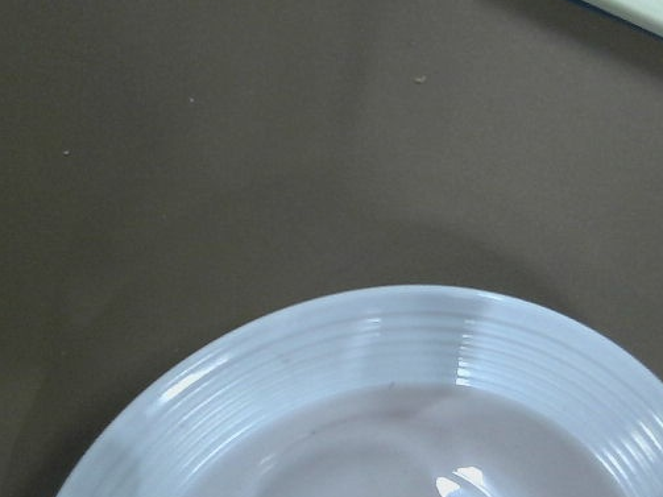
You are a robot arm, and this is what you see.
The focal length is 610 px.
[request] i need the depth for pixel (273, 92)
Tell me briefly.
[reply] Relative to the camera, pixel (273, 92) sits at a depth of 7.7in.
[request] Estimate depth: pixel (483, 100). Tell me briefly.
[reply] Pixel (483, 100) appears at a camera distance of 8.2in.
[request] At what distance from the camera does pixel (71, 376) appear? Tell me briefly.
[reply] The camera is separated from pixel (71, 376) by 7.5in.
[request] Quick one: depth of pixel (82, 475)? Tell me briefly.
[reply] The estimated depth of pixel (82, 475) from the camera is 6.3in.
[request] If you measured straight from pixel (273, 92) to pixel (291, 266) with a ruler, what would you get? Tell me briefly.
[reply] Pixel (273, 92) and pixel (291, 266) are 2.2in apart.
[request] Can you tell me whether pixel (291, 266) or pixel (282, 385) is closer to the camera? Tell me briefly.
[reply] Out of pixel (291, 266) and pixel (282, 385), closest to the camera is pixel (282, 385).
